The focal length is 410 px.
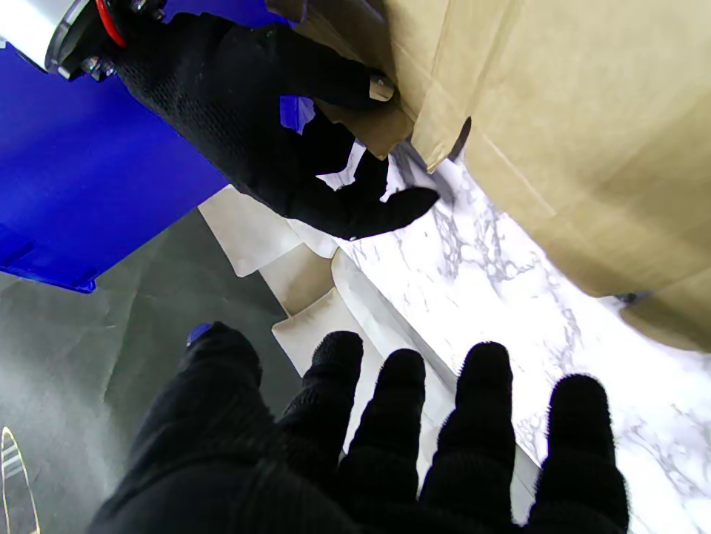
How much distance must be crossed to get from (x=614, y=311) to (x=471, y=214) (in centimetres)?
8.8

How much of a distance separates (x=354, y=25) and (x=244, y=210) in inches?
27.19

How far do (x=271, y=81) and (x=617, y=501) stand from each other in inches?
7.48

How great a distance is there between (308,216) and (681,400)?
19.7 centimetres

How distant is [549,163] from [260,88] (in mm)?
126

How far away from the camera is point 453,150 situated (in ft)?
0.699

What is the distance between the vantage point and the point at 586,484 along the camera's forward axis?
96mm

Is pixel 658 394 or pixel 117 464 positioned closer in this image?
pixel 658 394

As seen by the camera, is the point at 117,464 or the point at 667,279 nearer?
the point at 667,279

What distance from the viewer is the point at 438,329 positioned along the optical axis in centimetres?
40.5

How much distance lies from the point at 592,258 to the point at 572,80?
75 millimetres

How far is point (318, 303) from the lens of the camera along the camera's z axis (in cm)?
78.5

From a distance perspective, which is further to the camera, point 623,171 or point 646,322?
point 646,322

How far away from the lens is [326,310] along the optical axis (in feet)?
2.551

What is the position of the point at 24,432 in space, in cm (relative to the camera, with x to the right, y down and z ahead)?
(-53.8, 26.7, 63.9)

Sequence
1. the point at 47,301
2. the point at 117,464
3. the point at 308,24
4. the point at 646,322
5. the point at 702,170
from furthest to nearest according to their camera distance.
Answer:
the point at 47,301, the point at 117,464, the point at 308,24, the point at 646,322, the point at 702,170

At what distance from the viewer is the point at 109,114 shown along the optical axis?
25.2 centimetres

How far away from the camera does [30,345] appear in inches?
27.84

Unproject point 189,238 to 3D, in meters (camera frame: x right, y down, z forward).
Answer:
(-0.337, -0.057, 0.824)

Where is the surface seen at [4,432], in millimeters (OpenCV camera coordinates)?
(-574, 269, 641)

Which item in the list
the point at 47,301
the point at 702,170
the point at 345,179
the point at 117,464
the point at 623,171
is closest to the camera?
the point at 702,170

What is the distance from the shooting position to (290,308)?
2.547 ft

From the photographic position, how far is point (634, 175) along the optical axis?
13.3 centimetres
